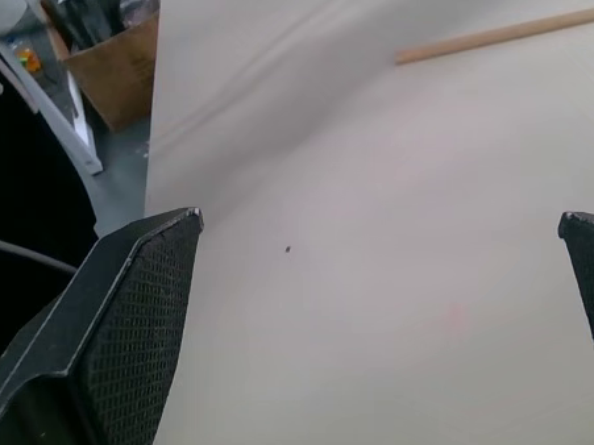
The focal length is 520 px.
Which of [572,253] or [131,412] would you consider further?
[572,253]

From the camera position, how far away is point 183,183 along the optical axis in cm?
33.1

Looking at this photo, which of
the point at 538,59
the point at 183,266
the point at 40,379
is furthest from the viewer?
the point at 538,59

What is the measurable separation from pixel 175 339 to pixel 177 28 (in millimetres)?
434

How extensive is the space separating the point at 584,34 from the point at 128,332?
345 mm

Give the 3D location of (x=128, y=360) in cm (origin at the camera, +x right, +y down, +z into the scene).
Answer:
(-2.2, 1.8, 6.8)

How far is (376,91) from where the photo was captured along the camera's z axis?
33.3 cm

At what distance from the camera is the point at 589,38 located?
31.1 cm

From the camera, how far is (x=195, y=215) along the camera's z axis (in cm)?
9.8

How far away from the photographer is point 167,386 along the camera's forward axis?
81 millimetres

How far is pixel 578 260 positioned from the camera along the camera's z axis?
9.6 centimetres

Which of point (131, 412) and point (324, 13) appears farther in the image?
point (324, 13)

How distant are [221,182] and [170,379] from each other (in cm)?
24.4

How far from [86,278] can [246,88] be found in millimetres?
323

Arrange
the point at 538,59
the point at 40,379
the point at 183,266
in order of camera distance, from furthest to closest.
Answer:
the point at 538,59 → the point at 183,266 → the point at 40,379

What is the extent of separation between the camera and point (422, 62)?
0.338 metres

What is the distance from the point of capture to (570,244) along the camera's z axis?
0.098 meters

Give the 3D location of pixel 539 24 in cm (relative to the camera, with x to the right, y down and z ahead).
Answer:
(15.9, -13.0, 33.1)

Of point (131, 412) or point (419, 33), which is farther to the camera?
point (419, 33)

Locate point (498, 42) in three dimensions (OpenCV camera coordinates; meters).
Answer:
(0.131, -0.117, 0.329)

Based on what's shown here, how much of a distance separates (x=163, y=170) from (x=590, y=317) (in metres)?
0.294

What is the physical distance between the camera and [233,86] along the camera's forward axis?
0.382 m

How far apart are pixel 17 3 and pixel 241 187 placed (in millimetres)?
200
